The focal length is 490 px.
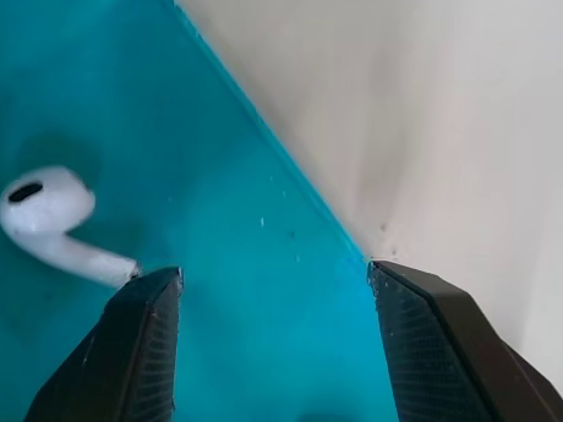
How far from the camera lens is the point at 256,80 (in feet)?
0.56

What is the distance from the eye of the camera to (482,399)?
2.40 inches

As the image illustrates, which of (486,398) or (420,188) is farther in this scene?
(420,188)

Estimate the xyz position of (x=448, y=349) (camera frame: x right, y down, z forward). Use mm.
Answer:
(23, 19, 68)

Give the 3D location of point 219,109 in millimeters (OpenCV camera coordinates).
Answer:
(-21, -34, 165)

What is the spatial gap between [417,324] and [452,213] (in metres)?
0.12

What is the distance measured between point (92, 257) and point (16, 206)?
0.03m

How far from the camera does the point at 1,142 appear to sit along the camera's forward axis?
14.4cm

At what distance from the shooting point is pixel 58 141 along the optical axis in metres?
0.15

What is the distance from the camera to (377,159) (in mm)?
183

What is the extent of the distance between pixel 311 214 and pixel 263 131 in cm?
3.3

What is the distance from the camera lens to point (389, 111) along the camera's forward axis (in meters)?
0.19

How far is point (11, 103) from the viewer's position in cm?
14.5

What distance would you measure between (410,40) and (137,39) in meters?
0.10

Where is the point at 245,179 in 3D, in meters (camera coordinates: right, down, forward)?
(-0.013, -0.011, 0.166)

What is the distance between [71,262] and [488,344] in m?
0.11

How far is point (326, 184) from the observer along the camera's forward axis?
0.18 meters

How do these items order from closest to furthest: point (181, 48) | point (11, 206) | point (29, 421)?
point (29, 421)
point (11, 206)
point (181, 48)

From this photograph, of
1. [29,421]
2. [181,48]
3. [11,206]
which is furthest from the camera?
[181,48]

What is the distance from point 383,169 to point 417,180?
15 mm

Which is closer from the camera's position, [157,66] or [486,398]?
[486,398]

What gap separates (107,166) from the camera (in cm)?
15.2
